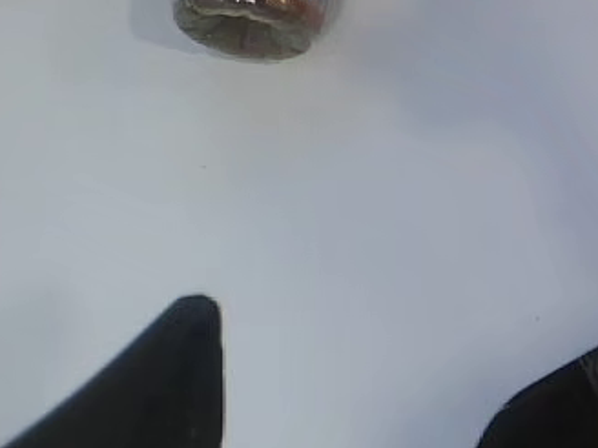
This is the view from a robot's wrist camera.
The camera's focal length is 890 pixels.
Pixel (x=458, y=106) — depth?
=> That's 0.367 m.
Camera-to-pixel (x=429, y=192) range?
=> Close to 0.363 m.
Note to self: check how much farther pixel (x=115, y=4) is from the camera than pixel (x=84, y=447).
=> Roughly 0.292 m farther from the camera.
Range to pixel (x=453, y=8)?
=> 0.372 m from the camera.
